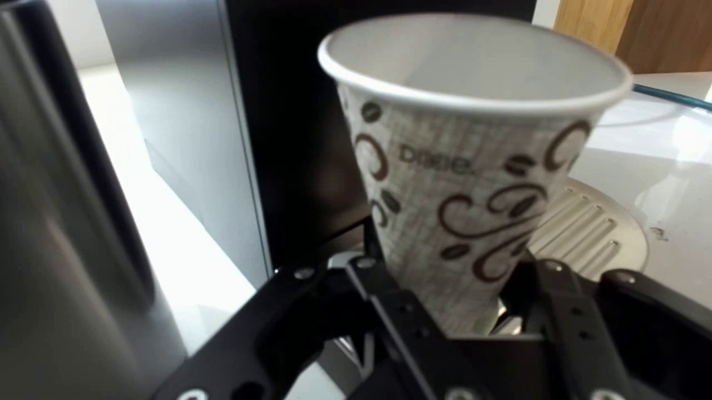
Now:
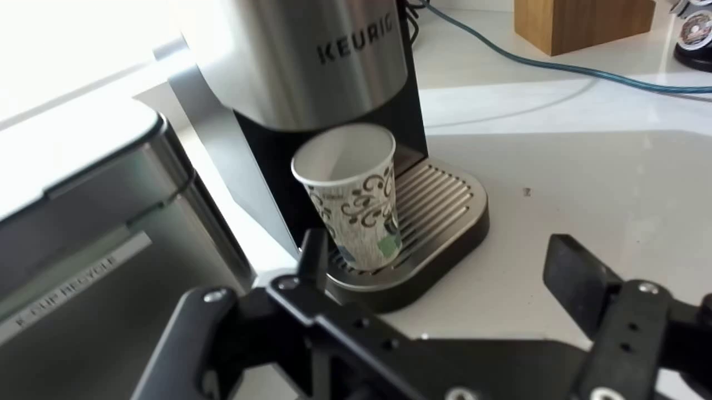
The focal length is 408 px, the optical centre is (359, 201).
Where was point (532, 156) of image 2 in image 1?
[641, 183]
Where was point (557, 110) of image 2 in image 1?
[648, 131]
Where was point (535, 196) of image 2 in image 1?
[680, 243]
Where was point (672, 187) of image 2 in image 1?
out of view
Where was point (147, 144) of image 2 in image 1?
out of view
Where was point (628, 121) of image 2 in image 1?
out of view
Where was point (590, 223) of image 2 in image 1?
out of view
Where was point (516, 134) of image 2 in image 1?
[602, 150]
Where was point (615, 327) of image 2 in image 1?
on the gripper
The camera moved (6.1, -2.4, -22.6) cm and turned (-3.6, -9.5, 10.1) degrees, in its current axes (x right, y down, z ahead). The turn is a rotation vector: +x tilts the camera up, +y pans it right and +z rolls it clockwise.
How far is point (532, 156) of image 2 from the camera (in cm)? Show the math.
Same point in image 1: (641, 183)
Lens distortion: small
Without the rotation = (641, 183) rotated by (3.6, 9.5, -10.1) degrees = (747, 89)
Shift in x = 747 - 532 = 215 px
Pixels from centre = 747 - 359 = 388 px
Depth = (focal length * move right - pixels from centre * move ahead) / shift = (408 * 6.1 - 388 * (-22.6)) / 215 = (2488.8 - (-8768.8)) / 215 = 11257.6 / 215 = 52.4 cm
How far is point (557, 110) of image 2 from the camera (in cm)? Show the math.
Same point in image 1: (648, 131)
Lens distortion: small
Without the rotation = (648, 131) rotated by (3.6, 9.5, -10.1) degrees = (748, 27)
Shift in x = 748 - 557 = 191 px
Pixels from centre = 748 - 359 = 389 px
Depth = (focal length * move right - pixels from centre * move ahead) / shift = (408 * 6.1 - 389 * (-22.6)) / 191 = (2488.8 - (-8791.4)) / 191 = 11280.2 / 191 = 59.1 cm
